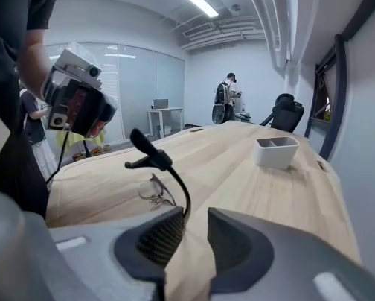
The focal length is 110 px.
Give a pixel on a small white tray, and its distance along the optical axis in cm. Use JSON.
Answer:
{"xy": [277, 151], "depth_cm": 26.7}

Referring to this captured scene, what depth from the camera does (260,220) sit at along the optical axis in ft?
0.205

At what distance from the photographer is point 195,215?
0.557 feet

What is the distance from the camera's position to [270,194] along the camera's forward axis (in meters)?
0.199

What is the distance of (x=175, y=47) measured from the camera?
2.839 m

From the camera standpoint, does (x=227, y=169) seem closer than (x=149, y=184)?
No

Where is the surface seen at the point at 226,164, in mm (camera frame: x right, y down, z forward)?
(115, 43, 317)

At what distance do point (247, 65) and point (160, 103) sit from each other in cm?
258.0

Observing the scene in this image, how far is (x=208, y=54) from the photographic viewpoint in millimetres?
2901

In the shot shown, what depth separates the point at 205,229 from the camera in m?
0.147

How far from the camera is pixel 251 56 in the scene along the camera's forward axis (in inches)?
87.46

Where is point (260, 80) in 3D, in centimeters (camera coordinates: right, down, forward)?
(189.2, -184.0, 231.6)

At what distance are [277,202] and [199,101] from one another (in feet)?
12.743

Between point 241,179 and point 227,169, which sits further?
point 227,169

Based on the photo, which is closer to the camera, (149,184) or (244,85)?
(149,184)

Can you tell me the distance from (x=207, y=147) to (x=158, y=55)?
359.3 cm

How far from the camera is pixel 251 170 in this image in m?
0.287

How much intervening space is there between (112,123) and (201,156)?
2829 millimetres
